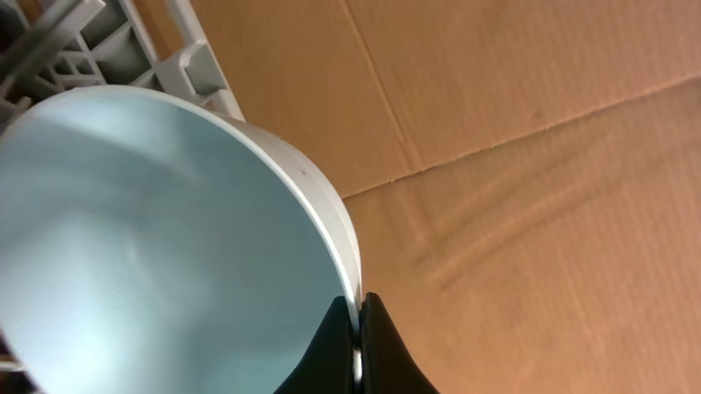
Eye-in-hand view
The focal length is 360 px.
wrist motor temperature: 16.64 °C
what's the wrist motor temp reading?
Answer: 16.64 °C
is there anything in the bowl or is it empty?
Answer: looks empty
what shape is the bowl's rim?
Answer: The visible part of the rim is a smooth, rounded curve.
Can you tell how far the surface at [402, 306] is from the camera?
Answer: I'd say 34.5 cm.
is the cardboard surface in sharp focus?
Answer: no, a bit soft
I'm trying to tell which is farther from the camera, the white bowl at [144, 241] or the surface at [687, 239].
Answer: The surface at [687, 239] is the more distant one.
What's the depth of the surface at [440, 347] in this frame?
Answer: 35.0 cm from the camera.
